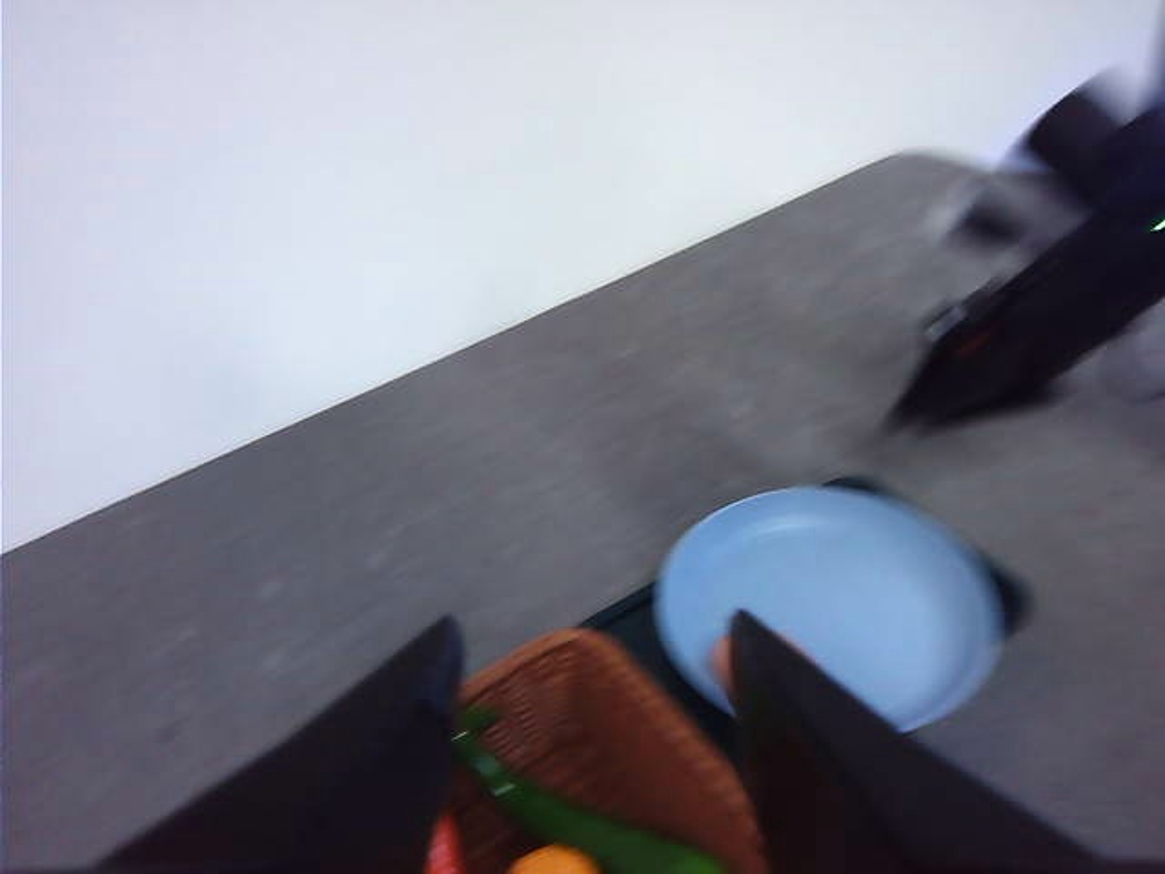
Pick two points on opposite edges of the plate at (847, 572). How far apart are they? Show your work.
Real size ≈ 22.3 cm
Opposite edges: (657, 586), (1001, 622)
Size in the image = sqrt((1001 - 657)^2 + (622 - 586)^2) = 346 px
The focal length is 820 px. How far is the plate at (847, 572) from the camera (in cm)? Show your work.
Depth = focal length * real size / size in the image = 820 * 22.3 / 346 = 52.8 cm
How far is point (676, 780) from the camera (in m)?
0.422
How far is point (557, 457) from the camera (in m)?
0.726
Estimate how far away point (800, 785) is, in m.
0.091
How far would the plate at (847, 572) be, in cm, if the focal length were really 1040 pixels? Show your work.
Depth = focal length * real size / size in the image = 1040 * 22.3 / 346 = 67.0 cm
